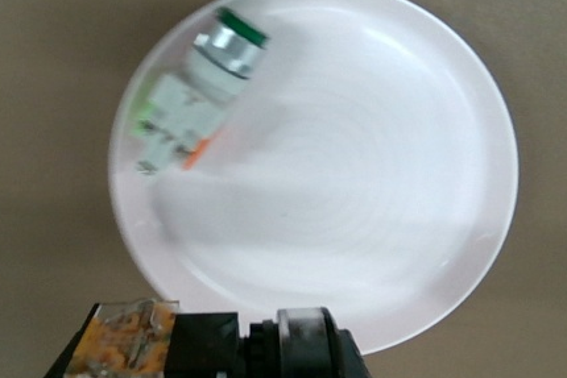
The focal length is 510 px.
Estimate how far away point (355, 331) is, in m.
0.265
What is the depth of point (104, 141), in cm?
26.2
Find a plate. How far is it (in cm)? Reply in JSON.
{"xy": [351, 190], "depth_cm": 25.0}
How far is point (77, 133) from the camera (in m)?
0.262
